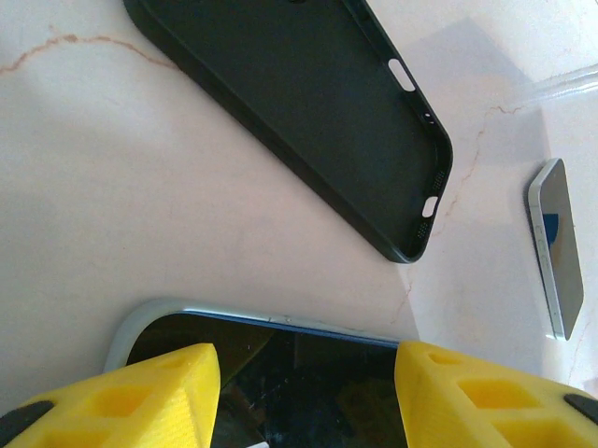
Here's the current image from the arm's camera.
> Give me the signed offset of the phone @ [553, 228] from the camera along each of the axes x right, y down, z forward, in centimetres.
(20.3, 0.4, 29.1)
